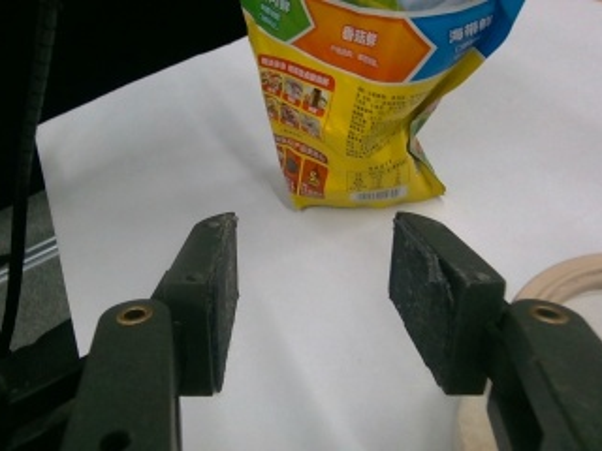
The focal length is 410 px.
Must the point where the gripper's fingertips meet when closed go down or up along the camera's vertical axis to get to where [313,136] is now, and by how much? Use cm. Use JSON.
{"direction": "up", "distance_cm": 5.5}

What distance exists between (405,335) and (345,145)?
10.2cm

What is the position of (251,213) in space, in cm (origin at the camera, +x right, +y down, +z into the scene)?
(-3.4, -0.8, 28.0)

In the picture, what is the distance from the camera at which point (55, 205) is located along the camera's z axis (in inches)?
12.44

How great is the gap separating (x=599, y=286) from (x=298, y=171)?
165 mm

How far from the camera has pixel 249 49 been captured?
414mm

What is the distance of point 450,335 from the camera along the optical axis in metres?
0.078

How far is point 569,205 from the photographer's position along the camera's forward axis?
24.5cm

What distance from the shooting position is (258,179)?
299 millimetres

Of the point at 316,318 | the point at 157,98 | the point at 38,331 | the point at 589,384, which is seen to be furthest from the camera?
the point at 38,331

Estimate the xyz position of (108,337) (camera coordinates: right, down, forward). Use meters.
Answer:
(-0.030, 0.018, 0.062)

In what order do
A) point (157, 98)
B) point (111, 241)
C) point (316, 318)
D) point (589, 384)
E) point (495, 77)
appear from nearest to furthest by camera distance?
point (589, 384)
point (316, 318)
point (111, 241)
point (495, 77)
point (157, 98)

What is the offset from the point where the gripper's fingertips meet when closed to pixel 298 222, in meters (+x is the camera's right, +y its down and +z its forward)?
(-0.006, -0.008, 0.156)

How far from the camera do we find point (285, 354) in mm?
214

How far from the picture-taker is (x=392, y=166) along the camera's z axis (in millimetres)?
226

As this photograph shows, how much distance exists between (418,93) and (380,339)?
12.2 centimetres

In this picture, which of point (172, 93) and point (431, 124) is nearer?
point (431, 124)

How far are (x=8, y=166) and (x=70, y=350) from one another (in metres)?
1.040

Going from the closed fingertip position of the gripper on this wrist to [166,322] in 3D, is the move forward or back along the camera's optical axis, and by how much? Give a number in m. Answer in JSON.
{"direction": "back", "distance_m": 0.047}

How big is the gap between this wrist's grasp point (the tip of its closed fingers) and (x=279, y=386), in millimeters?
119

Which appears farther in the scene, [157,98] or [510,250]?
[157,98]

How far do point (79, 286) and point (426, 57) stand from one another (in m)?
0.244

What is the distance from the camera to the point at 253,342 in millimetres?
221

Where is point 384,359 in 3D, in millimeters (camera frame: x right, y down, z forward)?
(41, 67, 205)

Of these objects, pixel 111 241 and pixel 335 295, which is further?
pixel 111 241

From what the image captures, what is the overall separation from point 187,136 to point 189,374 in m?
0.298

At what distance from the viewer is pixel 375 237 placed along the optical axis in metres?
0.252
